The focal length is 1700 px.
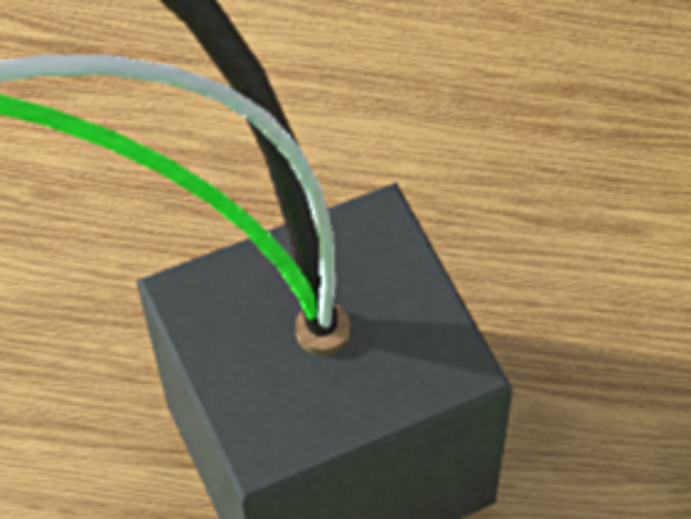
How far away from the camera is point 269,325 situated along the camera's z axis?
2.085ft

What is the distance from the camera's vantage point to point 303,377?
62.4 centimetres

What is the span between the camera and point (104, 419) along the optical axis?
74.0 cm

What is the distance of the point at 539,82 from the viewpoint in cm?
83.0

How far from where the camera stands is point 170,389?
690 millimetres
